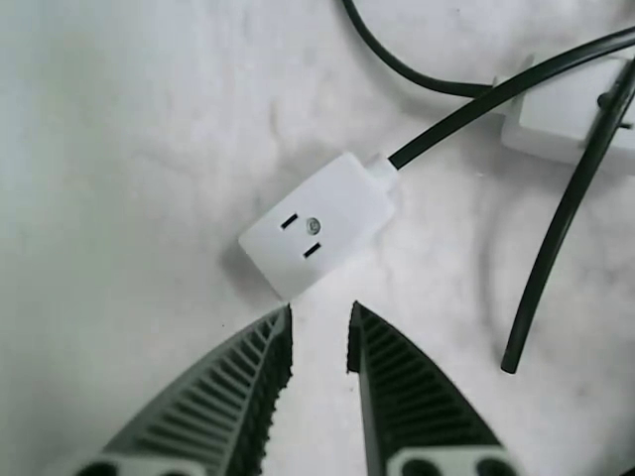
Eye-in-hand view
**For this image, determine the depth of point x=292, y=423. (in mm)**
~152 mm

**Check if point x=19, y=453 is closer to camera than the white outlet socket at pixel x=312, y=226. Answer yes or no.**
No

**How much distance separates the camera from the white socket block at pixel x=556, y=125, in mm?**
~122 mm

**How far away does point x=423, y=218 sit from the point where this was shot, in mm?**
~143 mm

